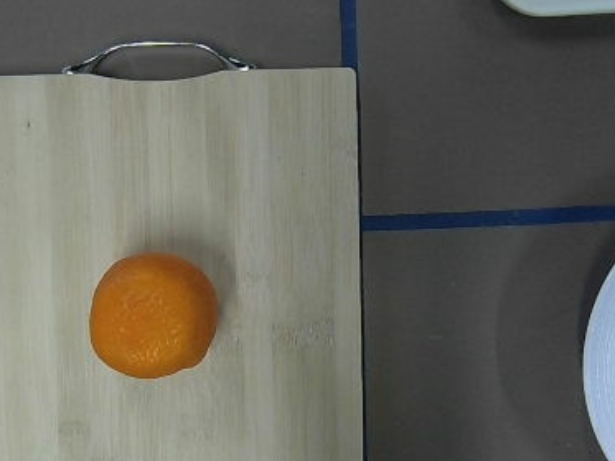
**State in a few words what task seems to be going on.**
Possibly picking up the orange fruit.

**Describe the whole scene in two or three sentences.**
An orange citrus fruit rests on a light wooden cutting board with a metal handle. The board lies on a dark grey surface marked with blue lines. Part of a round white object shows at the right edge, and the edge of another pale object shows at the top right.

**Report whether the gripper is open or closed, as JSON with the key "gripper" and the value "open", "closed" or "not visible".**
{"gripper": "not visible"}

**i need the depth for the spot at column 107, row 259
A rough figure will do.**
The camera is 46 centimetres from the spot at column 107, row 259.

